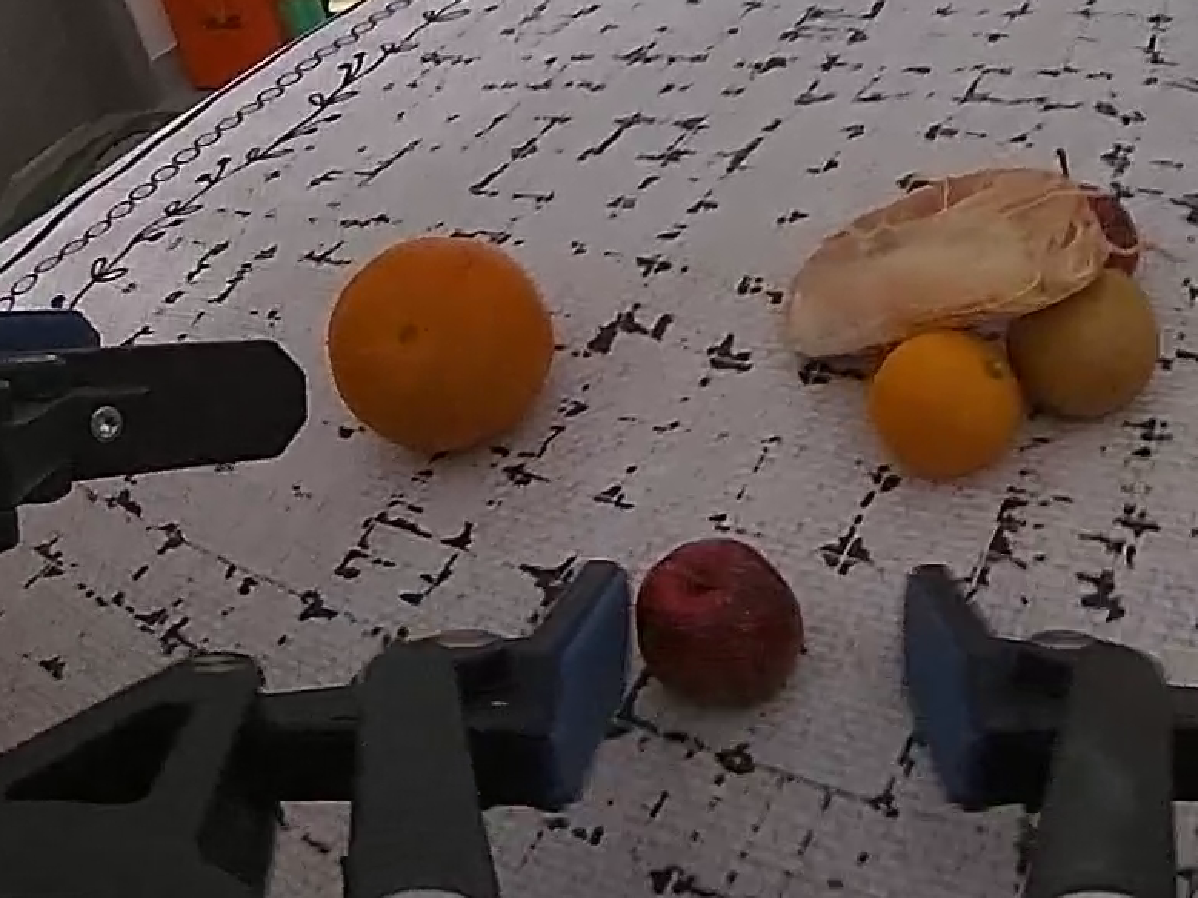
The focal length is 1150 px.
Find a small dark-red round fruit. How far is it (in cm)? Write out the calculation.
Pixel: (722, 620)
Endpoints: (719, 537), (719, 708)
Span in the image = 708 - 537 = 171 px
Real span ≈ 2.5 cm
Distance from the camera = focal length · real span / span in the image = 1150 · 2.5 / 171 = 16.8 cm
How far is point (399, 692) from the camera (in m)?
0.083
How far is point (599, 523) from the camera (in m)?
0.197
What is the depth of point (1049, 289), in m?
0.181
